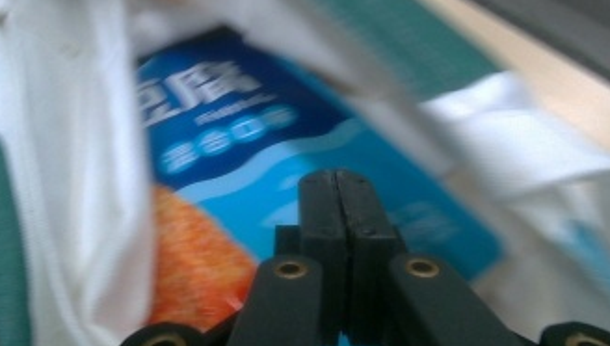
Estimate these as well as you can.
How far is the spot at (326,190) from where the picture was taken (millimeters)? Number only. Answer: 95
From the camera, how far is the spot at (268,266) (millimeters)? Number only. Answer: 71
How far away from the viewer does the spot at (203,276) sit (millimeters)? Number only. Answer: 128
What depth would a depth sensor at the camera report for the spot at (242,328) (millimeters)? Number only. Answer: 56
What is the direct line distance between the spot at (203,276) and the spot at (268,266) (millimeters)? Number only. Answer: 66
